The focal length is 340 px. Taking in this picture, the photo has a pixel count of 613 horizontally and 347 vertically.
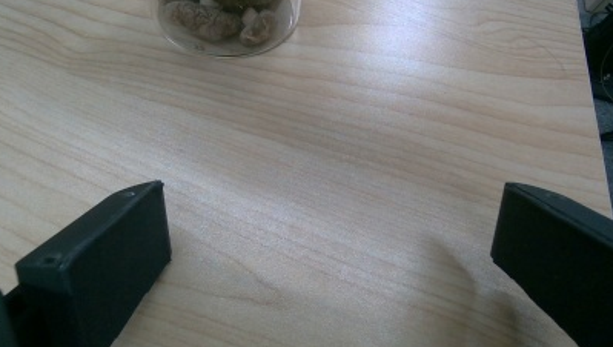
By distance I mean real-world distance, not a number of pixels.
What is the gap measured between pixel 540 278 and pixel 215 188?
89 mm

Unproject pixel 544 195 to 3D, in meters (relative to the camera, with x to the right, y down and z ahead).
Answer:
(0.054, 0.005, 0.076)

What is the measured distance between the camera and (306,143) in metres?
0.12

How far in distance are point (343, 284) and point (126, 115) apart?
9.3 centimetres

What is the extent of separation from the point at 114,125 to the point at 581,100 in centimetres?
19.0

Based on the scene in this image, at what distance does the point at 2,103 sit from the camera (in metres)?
0.11

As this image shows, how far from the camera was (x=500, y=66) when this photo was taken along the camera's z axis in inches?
5.94

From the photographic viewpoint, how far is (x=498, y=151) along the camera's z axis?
0.13m

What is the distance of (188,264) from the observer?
0.10 metres

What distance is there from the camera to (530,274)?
0.08 m

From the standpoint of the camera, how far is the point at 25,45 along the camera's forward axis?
0.13 m

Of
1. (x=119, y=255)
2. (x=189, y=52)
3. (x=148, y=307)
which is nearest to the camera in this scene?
(x=119, y=255)

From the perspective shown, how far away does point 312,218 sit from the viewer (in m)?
0.11

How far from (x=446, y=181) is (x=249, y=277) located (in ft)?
0.24

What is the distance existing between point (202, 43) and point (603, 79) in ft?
4.99

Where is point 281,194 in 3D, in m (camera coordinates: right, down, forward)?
(-0.008, 0.007, 0.108)

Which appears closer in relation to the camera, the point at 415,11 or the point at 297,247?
the point at 297,247

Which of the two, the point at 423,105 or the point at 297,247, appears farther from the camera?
the point at 423,105

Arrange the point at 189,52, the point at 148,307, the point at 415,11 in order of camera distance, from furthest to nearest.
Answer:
the point at 415,11 → the point at 189,52 → the point at 148,307

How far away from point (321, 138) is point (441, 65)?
7.0cm

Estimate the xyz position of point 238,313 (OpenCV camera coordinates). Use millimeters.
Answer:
(-18, 38, 90)

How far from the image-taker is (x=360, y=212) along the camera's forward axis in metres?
0.11
